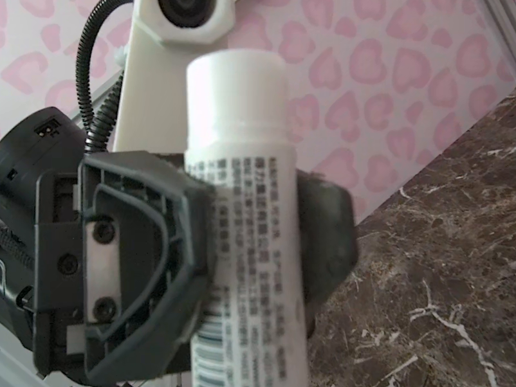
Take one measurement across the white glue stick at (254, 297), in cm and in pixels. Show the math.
Real size ≈ 1.9 cm
Edges: (208, 300), (302, 295)
Apparent size = √((302 − 208)² + (300 − 295)²) = 94 px
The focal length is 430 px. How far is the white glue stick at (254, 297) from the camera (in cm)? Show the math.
Distance from the camera = focal length × real size ÷ apparent size = 430 × 1.9 ÷ 94 = 8.7 cm
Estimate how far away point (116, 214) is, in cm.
13.0
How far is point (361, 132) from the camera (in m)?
0.756
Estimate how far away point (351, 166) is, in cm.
76.2
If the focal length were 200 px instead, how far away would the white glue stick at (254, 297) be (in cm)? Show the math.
Distance from the camera = focal length × real size ÷ apparent size = 200 × 1.9 ÷ 94 = 4.0 cm
